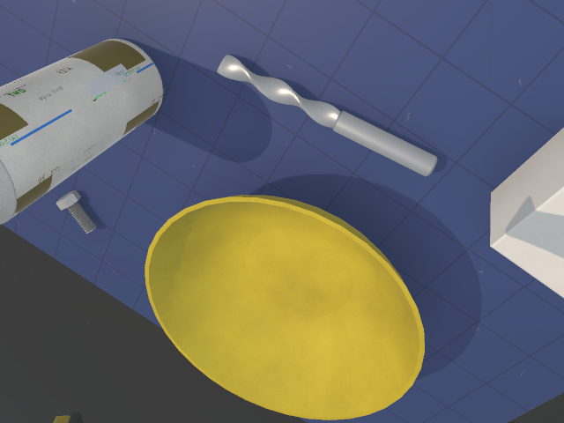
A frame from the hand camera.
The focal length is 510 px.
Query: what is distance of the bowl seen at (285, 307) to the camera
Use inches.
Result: 15.2 inches
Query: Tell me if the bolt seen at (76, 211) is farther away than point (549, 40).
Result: Yep
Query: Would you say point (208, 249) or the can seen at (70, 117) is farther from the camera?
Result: Point (208, 249)
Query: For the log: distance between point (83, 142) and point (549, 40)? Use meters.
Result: 0.229 meters
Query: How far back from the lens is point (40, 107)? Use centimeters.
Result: 23.6 centimeters
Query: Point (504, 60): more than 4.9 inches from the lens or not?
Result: Yep
